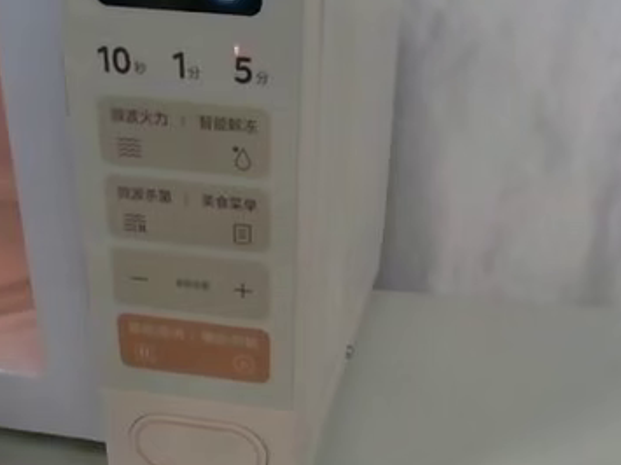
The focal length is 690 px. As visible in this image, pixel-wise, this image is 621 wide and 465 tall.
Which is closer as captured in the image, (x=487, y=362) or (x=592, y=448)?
(x=592, y=448)

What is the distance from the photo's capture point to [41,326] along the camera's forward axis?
27.4cm

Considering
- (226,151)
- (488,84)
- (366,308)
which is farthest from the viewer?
(488,84)

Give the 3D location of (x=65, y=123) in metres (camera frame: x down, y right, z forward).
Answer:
(-0.036, -0.081, 0.243)

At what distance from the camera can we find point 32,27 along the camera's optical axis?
0.769 ft

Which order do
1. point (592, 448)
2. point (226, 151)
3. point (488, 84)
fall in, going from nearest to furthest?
point (226, 151) < point (592, 448) < point (488, 84)

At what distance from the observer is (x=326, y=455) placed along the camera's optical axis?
0.34 m

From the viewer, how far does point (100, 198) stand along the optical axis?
0.25 metres

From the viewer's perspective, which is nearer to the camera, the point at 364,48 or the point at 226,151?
the point at 226,151

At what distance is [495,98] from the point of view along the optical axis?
1.817ft

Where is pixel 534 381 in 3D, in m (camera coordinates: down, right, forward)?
(0.093, 0.139, 0.412)

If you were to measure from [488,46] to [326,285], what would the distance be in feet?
1.11

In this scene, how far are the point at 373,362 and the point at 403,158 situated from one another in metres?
0.21

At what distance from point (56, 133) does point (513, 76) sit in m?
0.40

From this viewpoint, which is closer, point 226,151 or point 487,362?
point 226,151

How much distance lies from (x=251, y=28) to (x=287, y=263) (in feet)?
0.25

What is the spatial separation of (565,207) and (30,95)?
449 millimetres

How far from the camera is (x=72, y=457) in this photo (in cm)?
32.9

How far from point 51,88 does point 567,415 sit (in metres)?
0.31

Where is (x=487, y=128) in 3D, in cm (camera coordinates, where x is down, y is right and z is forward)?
(-8.4, 14.4, 56.2)

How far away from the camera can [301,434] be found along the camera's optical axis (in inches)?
10.67

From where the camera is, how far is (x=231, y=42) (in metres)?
0.22

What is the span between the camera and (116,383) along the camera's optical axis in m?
0.27
